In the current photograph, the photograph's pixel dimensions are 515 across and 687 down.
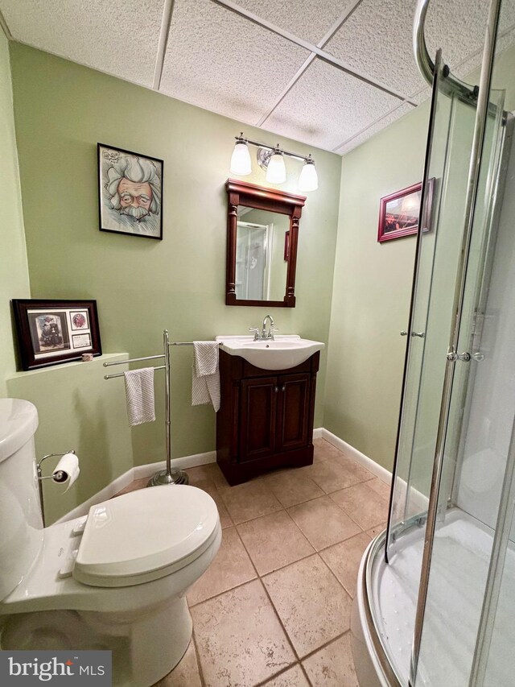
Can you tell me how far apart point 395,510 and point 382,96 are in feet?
6.70

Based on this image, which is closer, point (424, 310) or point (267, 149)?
point (424, 310)

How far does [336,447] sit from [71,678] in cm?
188

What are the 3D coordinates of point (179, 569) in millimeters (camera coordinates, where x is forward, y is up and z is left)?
(763, -638, 222)

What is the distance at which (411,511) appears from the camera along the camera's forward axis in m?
1.21

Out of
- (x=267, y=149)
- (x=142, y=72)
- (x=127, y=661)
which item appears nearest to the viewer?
(x=127, y=661)

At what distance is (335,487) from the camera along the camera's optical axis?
1.74 m

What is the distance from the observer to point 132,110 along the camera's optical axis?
4.78 ft

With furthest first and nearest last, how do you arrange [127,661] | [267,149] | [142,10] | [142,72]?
[267,149]
[142,72]
[142,10]
[127,661]

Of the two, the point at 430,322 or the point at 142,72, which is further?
the point at 142,72

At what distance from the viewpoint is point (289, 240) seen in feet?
6.41

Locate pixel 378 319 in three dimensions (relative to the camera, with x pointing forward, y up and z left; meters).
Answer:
(1.82, 0.16, -0.82)

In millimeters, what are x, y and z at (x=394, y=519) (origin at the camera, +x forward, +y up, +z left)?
(1135, -741, -577)

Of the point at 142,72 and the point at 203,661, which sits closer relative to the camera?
the point at 203,661

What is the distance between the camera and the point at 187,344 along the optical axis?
5.24ft

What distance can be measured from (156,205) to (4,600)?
5.52 feet

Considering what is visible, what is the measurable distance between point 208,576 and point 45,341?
1.29 metres

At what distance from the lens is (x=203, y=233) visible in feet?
5.61

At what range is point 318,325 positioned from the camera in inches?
87.2

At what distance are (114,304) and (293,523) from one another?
5.12 ft

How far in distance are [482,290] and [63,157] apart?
208 cm

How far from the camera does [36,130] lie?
4.19 ft

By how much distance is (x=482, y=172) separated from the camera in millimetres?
876
